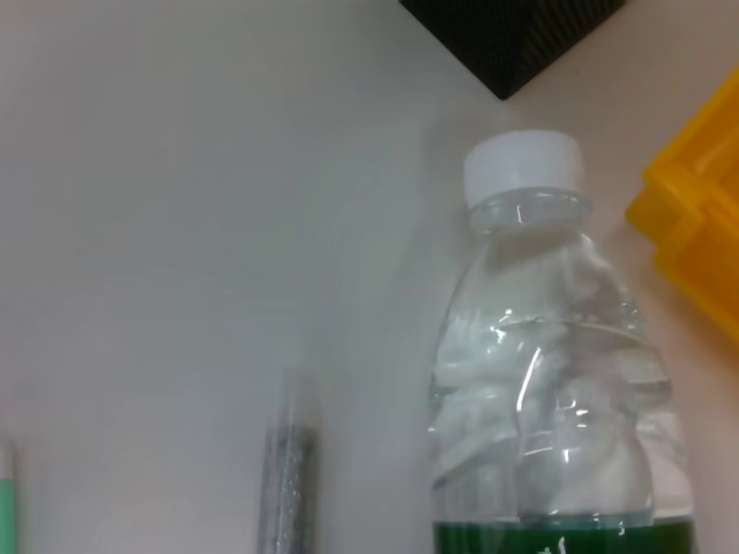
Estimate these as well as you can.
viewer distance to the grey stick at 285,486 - 19.1 cm
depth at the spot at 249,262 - 21.4 cm
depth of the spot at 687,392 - 20.0 cm
